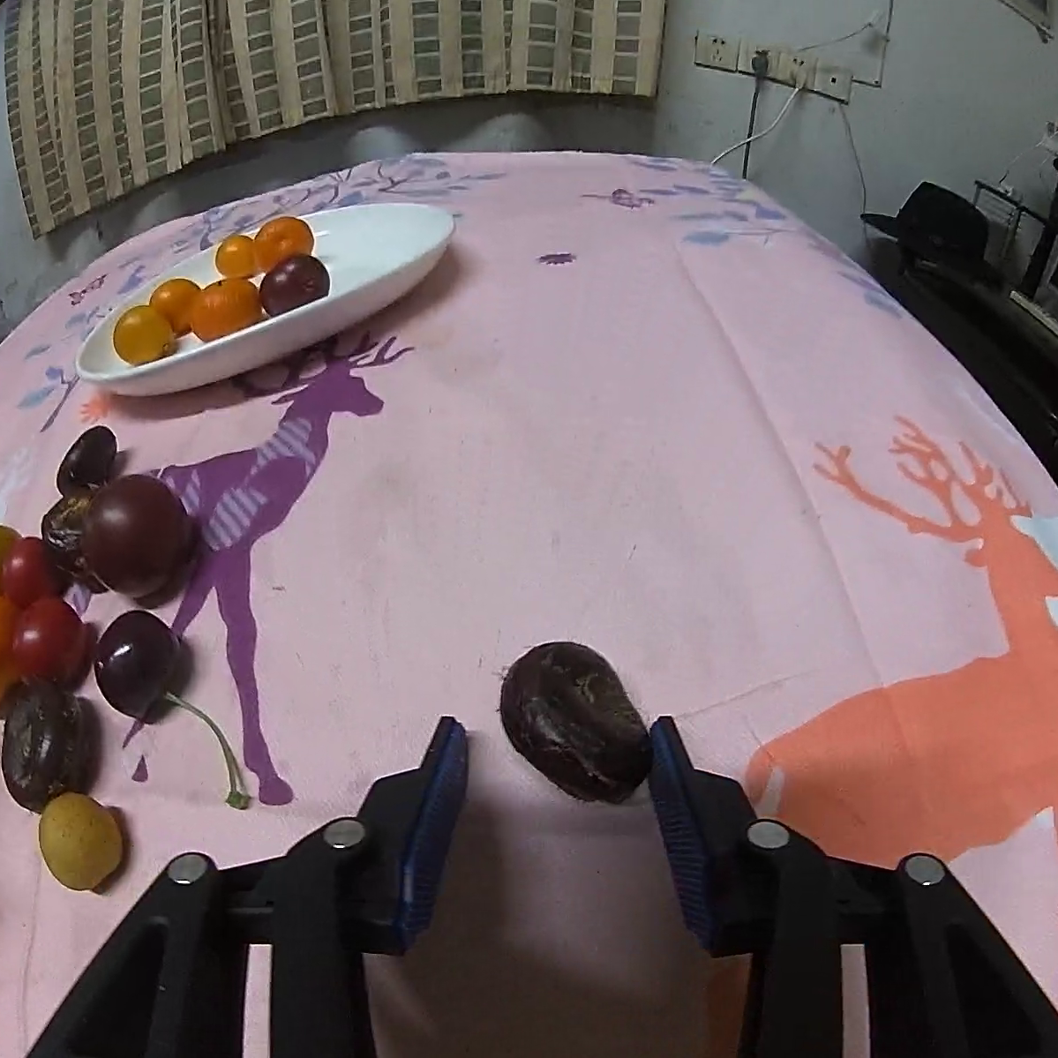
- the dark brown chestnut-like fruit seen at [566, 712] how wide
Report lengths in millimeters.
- about 36 mm
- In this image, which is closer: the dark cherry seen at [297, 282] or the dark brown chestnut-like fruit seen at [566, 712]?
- the dark brown chestnut-like fruit
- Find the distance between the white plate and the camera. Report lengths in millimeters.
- about 304 mm
